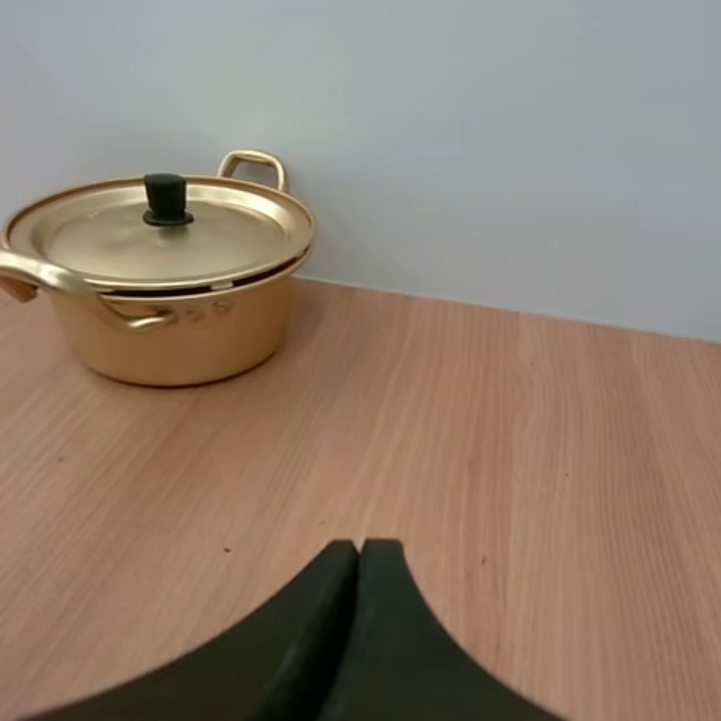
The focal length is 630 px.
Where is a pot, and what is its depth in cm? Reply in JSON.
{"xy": [162, 268], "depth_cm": 31.8}
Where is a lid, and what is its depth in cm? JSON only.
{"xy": [151, 234], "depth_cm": 34.7}
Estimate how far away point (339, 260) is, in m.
0.482
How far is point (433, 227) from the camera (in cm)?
45.6
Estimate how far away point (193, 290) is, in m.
0.314
